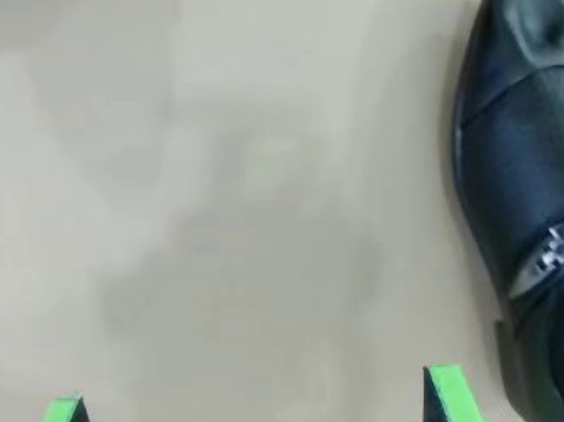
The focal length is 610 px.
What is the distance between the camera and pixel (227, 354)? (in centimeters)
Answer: 34.9
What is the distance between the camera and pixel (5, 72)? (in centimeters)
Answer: 31.8
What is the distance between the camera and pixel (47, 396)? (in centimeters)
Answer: 33.8
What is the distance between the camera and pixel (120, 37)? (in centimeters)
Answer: 32.5
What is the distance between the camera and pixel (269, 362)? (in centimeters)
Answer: 35.3
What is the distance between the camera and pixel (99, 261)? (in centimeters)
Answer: 33.5
